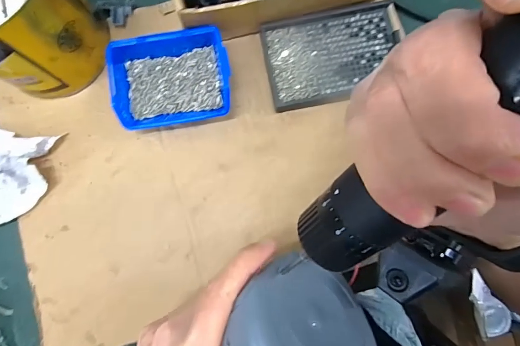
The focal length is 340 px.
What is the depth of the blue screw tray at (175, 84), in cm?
33.8
